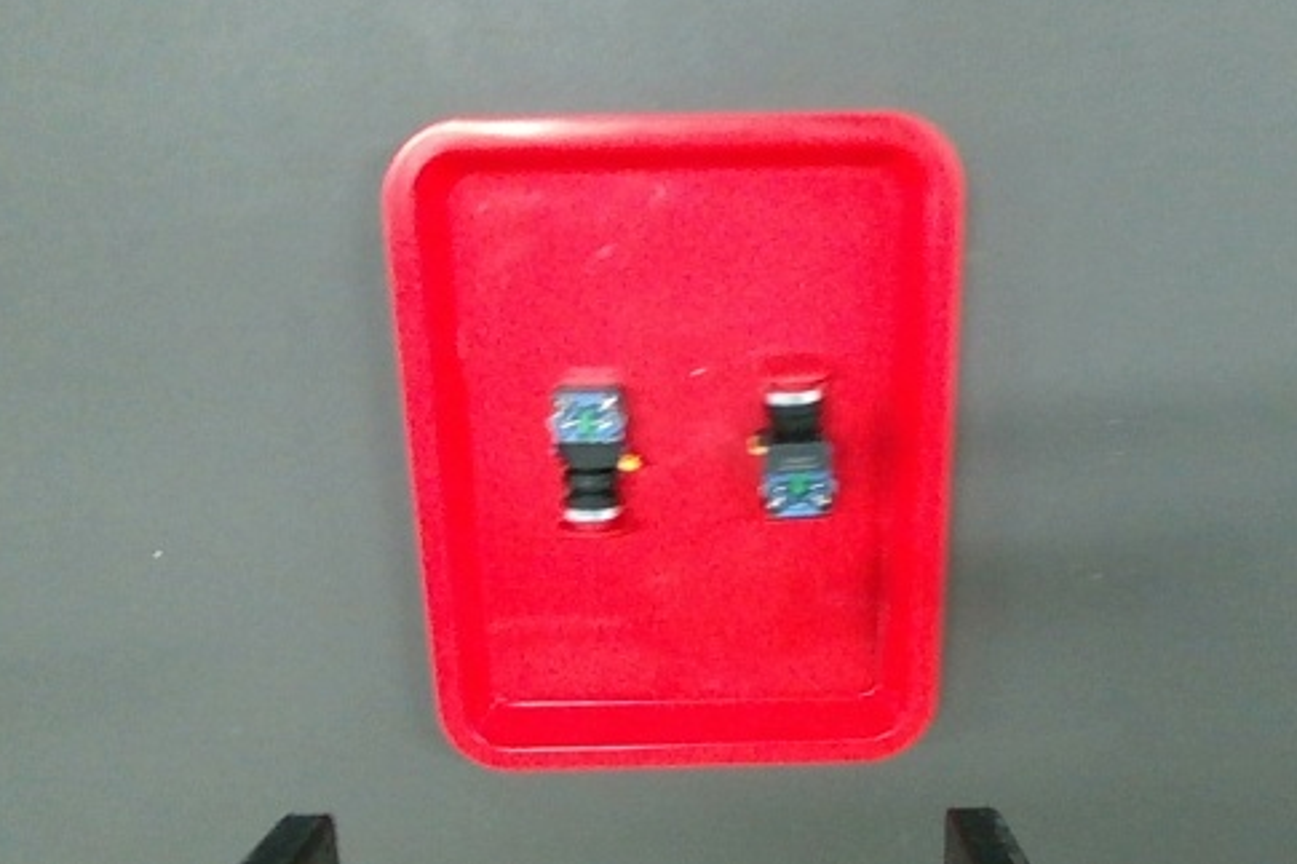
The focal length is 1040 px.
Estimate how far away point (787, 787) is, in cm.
60.3
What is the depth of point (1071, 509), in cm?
55.6
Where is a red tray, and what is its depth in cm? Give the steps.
Location: (688, 260)
Edges: (671, 115), (686, 759)
Apparent size = sqrt((686 - 671)^2 + (759 - 115)^2) = 644 px
Real size ≈ 33.8 cm
Depth = focal length * real size / apparent size = 1040 * 33.8 / 644 = 54.6 cm
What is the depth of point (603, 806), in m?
0.605
